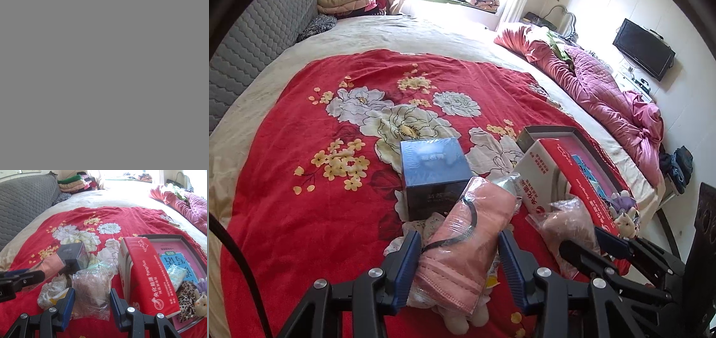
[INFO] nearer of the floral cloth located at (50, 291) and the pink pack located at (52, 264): the pink pack
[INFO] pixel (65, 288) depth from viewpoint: 198 millimeters
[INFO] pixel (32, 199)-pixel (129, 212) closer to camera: pixel (129, 212)
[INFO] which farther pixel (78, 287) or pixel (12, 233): pixel (12, 233)
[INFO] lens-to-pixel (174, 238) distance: 325 millimeters
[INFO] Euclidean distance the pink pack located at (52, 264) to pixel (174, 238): 420 millimeters
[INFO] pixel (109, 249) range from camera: 317 millimeters
